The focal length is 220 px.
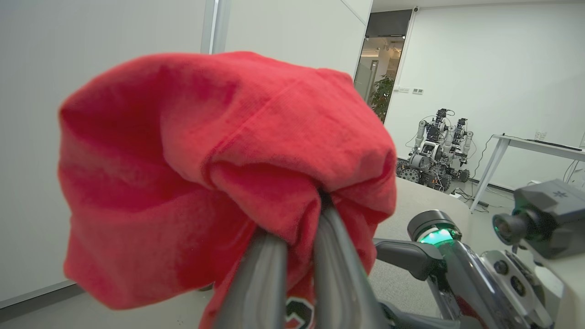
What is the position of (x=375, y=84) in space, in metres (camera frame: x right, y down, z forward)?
(1.711, -1.529, 4.634)

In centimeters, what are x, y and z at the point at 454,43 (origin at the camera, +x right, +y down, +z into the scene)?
(241.0, -171.5, 326.8)

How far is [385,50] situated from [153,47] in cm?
481.6

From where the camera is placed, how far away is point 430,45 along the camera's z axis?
3.50 meters

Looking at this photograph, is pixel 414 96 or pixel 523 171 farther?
pixel 414 96

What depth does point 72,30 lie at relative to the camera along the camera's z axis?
453 millimetres

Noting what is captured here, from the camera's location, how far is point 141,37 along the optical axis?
1.826 ft

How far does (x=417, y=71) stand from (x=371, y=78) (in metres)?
1.15

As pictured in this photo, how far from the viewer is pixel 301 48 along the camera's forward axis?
1023mm

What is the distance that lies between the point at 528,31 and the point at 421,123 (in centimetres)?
193.0

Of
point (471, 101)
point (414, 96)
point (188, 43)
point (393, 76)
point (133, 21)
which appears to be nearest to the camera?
point (133, 21)

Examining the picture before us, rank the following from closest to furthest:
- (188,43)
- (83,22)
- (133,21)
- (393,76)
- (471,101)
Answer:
(83,22) → (133,21) → (188,43) → (471,101) → (393,76)

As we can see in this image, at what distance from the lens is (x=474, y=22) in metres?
3.09

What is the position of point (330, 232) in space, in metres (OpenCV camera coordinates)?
(0.012, 0.023, 0.069)

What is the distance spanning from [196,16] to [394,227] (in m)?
0.84

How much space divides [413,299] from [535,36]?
13.260 ft

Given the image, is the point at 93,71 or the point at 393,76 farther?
the point at 393,76

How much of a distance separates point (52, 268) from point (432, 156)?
304.4cm

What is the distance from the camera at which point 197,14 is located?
0.64 meters

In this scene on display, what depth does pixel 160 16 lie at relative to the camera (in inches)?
22.55

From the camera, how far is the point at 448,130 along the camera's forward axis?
266.9cm

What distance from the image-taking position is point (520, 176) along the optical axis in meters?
2.76

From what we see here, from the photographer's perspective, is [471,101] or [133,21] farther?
[471,101]
